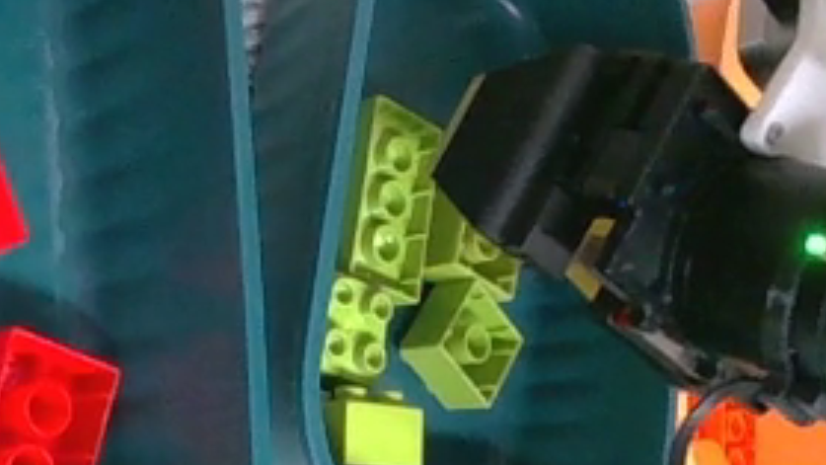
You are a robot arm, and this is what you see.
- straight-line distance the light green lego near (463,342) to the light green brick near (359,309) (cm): 4.3
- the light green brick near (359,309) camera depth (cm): 36.0
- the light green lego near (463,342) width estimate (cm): 3.9
